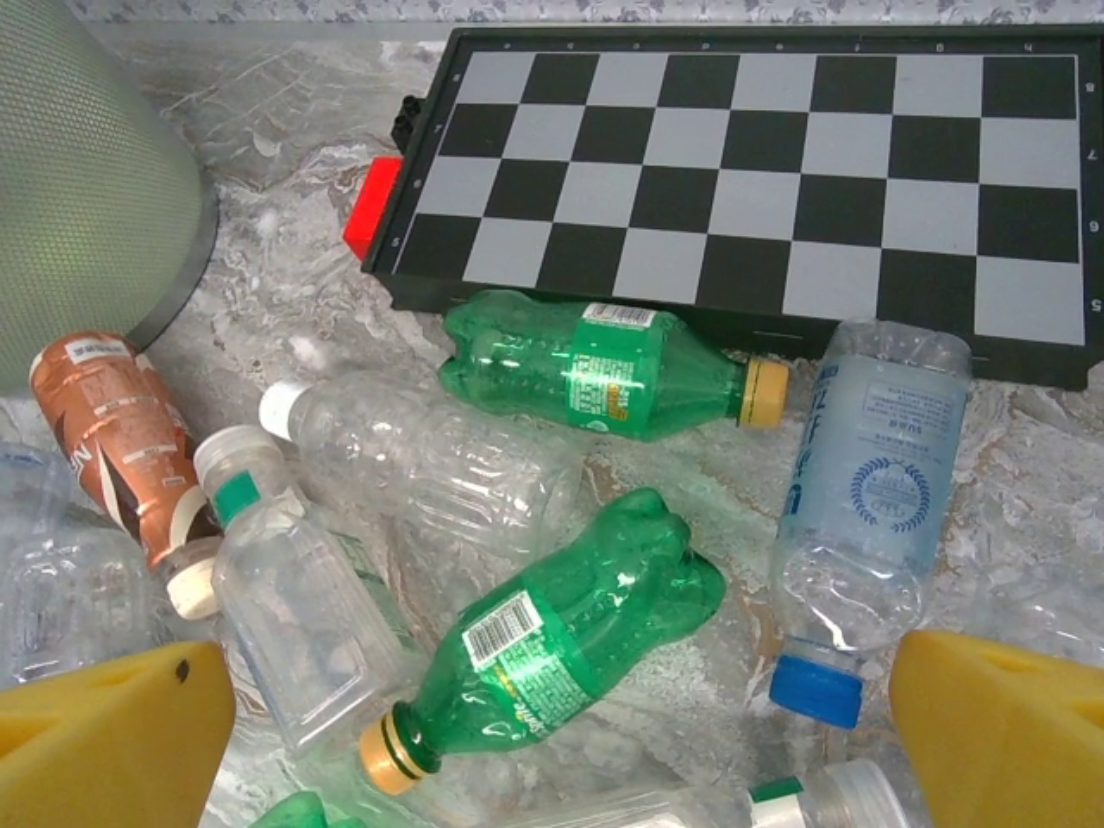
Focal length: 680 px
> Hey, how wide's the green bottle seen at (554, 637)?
5.7 cm
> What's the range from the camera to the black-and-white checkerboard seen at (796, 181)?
33.0 cm
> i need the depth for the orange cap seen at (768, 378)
29.1 cm
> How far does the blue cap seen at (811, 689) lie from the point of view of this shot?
24.8 cm
